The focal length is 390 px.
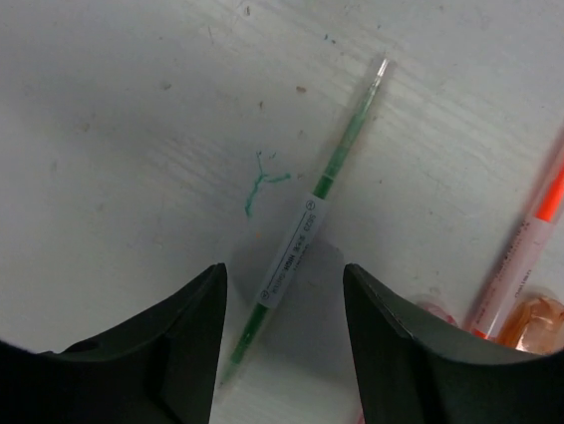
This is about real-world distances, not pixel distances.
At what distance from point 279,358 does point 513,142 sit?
126 mm

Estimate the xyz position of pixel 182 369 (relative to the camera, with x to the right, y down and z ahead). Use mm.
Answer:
(-21, 34, 85)

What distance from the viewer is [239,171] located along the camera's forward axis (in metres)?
0.151

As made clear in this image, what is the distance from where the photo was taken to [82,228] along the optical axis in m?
0.162

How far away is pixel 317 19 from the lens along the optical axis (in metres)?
0.136

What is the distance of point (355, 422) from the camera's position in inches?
6.81

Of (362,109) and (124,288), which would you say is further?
(124,288)

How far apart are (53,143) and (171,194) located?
5.1 centimetres

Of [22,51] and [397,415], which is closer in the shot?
[397,415]

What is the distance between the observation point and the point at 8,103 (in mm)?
152

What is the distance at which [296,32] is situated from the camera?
13.8 cm

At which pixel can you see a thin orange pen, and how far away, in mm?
(549,204), 139 mm

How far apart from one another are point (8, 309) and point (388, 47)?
19.2 centimetres

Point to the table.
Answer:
[81,114]

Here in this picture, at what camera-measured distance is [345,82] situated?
140 millimetres

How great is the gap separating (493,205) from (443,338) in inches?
3.50

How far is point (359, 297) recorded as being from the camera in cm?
11.5

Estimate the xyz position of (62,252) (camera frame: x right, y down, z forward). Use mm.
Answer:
(-93, 17, 166)

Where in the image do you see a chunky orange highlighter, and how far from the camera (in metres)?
(529,323), 0.147 metres

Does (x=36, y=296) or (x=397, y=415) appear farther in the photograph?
(x=36, y=296)
